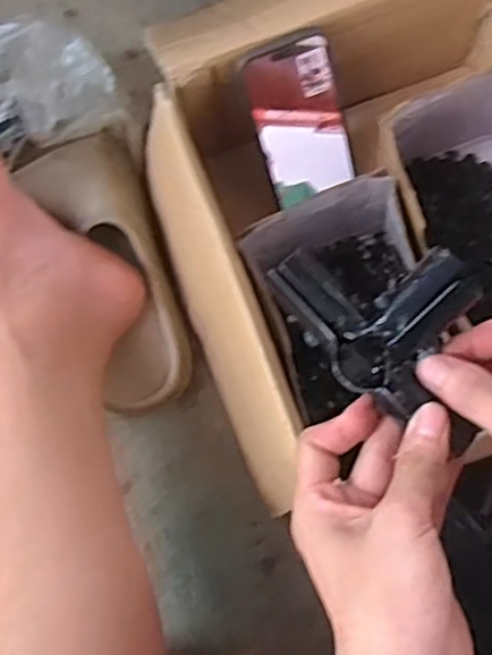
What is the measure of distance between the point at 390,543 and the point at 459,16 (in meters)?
0.46

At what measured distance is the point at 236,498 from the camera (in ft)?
1.96

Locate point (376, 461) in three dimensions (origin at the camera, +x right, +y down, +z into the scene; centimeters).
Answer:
(6.7, 6.8, 37.3)

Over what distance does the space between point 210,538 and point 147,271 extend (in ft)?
0.70

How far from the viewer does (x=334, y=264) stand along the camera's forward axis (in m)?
0.59

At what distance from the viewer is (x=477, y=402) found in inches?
13.31

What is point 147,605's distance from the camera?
45.2cm

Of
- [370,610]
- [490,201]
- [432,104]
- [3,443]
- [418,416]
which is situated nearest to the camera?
[370,610]

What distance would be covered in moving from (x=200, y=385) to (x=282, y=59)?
0.860 ft

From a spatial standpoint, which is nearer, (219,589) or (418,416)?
(418,416)

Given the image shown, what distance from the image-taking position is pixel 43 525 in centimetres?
45.2

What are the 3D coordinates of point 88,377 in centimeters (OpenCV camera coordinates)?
(-10.6, 3.4, 52.3)

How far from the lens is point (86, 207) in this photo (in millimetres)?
570

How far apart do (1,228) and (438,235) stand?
0.33m

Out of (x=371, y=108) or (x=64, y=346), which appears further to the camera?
(x=371, y=108)

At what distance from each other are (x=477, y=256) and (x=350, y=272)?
10.6 centimetres

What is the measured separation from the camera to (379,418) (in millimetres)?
377

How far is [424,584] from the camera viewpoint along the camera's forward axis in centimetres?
30.9

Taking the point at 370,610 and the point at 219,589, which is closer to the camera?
the point at 370,610

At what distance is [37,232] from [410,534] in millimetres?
343

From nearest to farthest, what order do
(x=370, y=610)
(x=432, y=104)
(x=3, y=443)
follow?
(x=370, y=610) → (x=3, y=443) → (x=432, y=104)

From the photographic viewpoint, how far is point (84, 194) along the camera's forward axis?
57.8cm

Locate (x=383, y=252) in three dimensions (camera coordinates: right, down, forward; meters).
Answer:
(0.116, -0.063, 0.610)
